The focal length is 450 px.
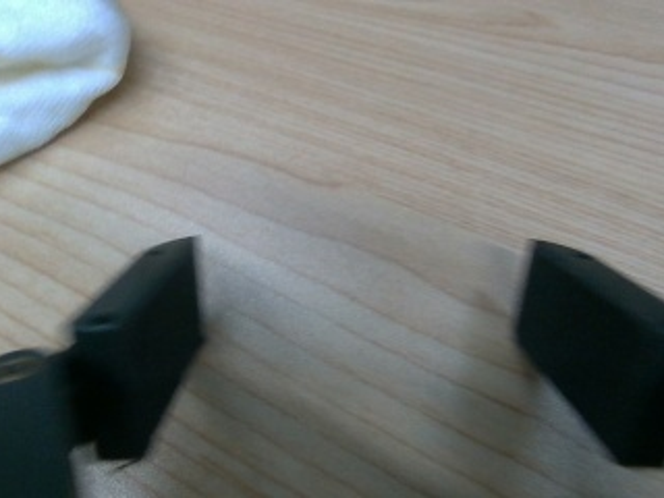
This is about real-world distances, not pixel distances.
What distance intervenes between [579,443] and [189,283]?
0.280ft

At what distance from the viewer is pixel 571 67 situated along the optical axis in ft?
0.485

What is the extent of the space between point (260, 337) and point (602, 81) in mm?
132

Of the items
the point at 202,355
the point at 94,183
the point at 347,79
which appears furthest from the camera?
the point at 347,79

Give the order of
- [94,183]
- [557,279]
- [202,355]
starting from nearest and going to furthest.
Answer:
[557,279] < [202,355] < [94,183]

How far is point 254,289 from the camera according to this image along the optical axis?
0.108 meters

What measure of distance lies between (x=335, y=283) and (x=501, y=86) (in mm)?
86

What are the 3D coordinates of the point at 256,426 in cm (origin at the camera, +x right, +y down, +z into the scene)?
(-1.6, 3.7, 9.4)

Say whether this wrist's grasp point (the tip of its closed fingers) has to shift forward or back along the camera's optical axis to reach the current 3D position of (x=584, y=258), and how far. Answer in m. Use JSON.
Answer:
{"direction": "back", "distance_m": 0.030}

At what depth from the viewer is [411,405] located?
0.097 meters

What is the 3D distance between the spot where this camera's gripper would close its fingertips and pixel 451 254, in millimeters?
26

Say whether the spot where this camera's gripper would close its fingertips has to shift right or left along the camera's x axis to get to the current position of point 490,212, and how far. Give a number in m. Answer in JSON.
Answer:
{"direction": "right", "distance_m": 0.037}

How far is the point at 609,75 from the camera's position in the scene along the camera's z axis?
14.7 centimetres

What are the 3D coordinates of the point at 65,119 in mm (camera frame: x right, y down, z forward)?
(-79, -38, 130)

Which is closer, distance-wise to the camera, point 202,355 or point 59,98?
point 202,355

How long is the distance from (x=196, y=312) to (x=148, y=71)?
0.093 meters

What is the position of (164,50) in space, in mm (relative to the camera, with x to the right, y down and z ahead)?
(-56, -66, 147)

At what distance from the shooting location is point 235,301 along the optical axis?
0.350ft

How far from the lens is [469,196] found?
123 millimetres

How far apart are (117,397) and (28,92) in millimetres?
112

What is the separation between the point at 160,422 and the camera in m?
0.071

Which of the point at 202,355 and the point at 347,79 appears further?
the point at 347,79

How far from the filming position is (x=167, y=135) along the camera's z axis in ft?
0.426

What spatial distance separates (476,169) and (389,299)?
0.156 feet

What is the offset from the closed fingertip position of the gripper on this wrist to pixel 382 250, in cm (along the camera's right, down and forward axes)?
(0.8, -0.6, 0.2)

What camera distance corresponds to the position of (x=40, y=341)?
100mm

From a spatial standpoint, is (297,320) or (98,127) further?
(98,127)
